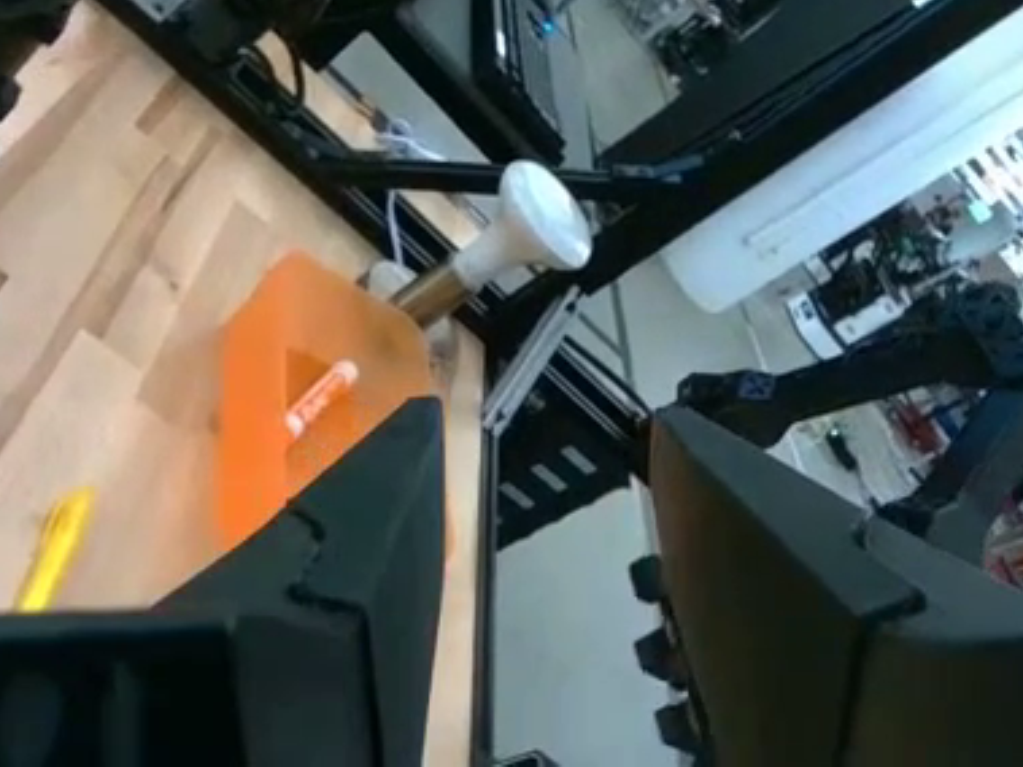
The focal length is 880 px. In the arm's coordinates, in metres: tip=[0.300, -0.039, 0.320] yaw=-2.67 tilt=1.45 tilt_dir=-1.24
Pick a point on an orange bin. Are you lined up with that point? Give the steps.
Orange bin: at (260, 465)
Spot straight below the gripper: below the image
Gap right in the image ≈ 0.097 m
Gap up in the image ≈ 0.268 m
Image right, in the arm's axes = (cos(yaw), sin(yaw)) = (cos(-2.67), sin(-2.67)) = (-0.891, -0.454)
Image up, in the arm's axes = (-sin(yaw), cos(yaw)) = (0.454, -0.891)
Move = gap right × image right + gap up × image up = 0.097 × (-0.891, -0.454) + 0.268 × (0.454, -0.891) = (0.035, -0.283) m
Target = tip + move = (0.300, -0.039) + (0.035, -0.283) = (0.335, -0.322) m
Distance to move = √(0.035² + (-0.283)²) = 0.285 m
Lined up (within 0.02 m)? 0.285 ≥ 0.02, so no
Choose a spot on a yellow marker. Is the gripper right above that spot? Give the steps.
Yellow marker: at (68, 519)
Spot straight below the gripper: below the image
Gap right in the image ≈ 0.030 m
Gap up in the image ≈ 0.197 m
Image right, in the arm's axes = (cos(yaw), sin(yaw)) = (cos(-2.67), sin(-2.67)) = (-0.891, -0.454)
Image up, in the arm's axes = (-sin(yaw), cos(yaw)) = (0.454, -0.891)
Move = gap right × image right + gap up × image up = 0.030 × (-0.891, -0.454) + 0.197 × (0.454, -0.891) = (0.063, -0.189) m
Target = tip + move = (0.300, -0.039) + (0.063, -0.189) = (0.363, -0.228) m
Distance to move = √(0.063² + (-0.189)²) = 0.199 m
Lined up (within 0.02 m)? 0.199 ≥ 0.02, so no
